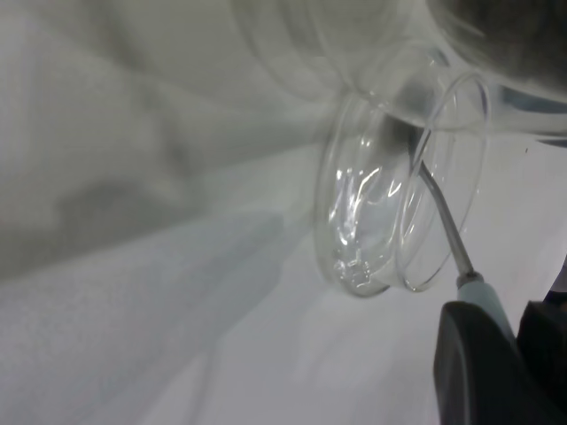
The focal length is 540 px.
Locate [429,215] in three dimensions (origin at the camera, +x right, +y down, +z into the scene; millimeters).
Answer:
(68, -2, 263)

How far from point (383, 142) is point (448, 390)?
10.7cm

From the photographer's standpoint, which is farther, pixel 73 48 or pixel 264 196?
pixel 264 196

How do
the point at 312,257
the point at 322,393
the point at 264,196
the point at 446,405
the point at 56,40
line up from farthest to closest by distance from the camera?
the point at 322,393 → the point at 312,257 → the point at 264,196 → the point at 446,405 → the point at 56,40

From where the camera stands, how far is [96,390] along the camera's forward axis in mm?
119

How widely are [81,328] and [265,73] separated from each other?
0.073 m

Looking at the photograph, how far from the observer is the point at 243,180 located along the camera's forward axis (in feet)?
0.460

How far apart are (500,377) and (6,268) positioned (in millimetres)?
85

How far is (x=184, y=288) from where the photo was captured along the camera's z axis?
13.4 centimetres

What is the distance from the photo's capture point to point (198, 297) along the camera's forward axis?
0.139 m

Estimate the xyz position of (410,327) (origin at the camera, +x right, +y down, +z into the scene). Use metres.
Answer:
(0.067, 0.060, 0.302)

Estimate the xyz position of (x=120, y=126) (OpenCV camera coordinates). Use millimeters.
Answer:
(-33, -18, 105)

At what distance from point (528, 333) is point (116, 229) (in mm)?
91

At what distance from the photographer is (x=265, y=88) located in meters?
0.138

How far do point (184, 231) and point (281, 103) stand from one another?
4.4cm

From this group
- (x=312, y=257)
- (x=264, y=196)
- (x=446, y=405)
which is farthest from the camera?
(x=312, y=257)

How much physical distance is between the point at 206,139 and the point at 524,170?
350 mm

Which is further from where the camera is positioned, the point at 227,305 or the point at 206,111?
the point at 227,305

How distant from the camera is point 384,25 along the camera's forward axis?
17.4cm

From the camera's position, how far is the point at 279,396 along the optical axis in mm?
192

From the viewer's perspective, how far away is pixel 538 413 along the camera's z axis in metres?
0.079

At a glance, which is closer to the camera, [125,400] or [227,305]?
[125,400]

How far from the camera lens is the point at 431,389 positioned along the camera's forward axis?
0.384 m
